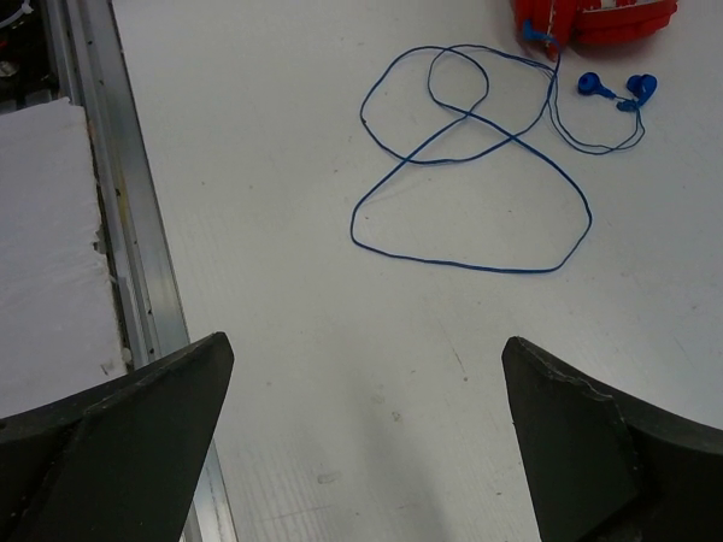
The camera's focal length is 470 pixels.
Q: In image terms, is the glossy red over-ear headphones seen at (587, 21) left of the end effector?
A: no
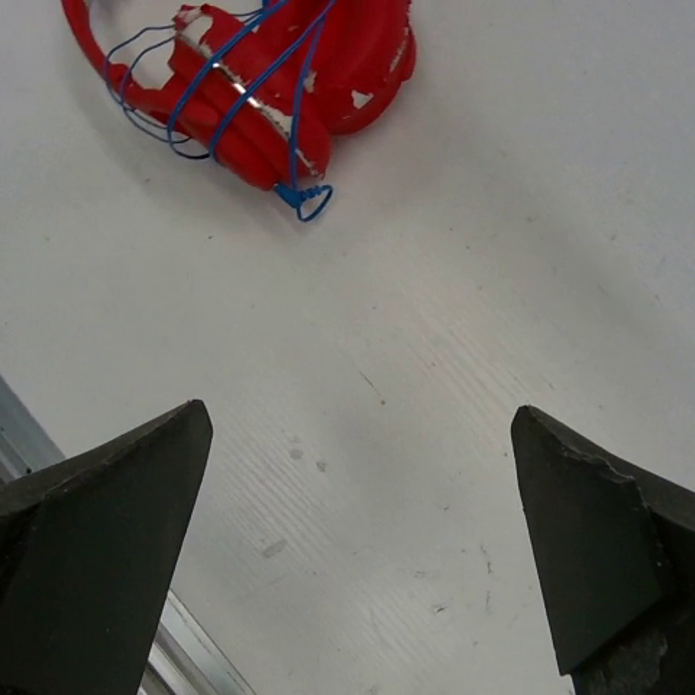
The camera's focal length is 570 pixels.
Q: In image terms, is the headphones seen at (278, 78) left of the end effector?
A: yes
